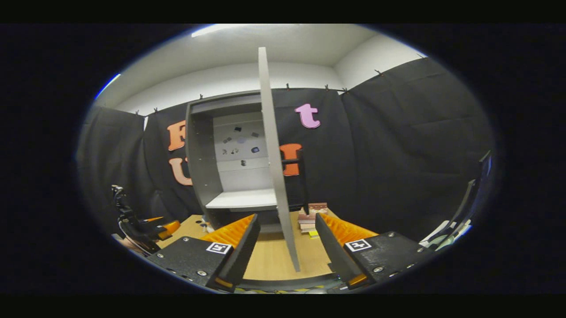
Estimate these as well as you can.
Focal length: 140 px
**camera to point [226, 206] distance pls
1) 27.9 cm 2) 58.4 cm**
2

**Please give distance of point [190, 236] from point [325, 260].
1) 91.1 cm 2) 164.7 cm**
1

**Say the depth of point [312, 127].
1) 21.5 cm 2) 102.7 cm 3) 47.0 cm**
2

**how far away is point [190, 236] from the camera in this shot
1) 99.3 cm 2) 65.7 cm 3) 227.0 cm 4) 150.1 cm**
2

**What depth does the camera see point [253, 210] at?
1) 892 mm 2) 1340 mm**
1

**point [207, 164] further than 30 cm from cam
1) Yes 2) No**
1

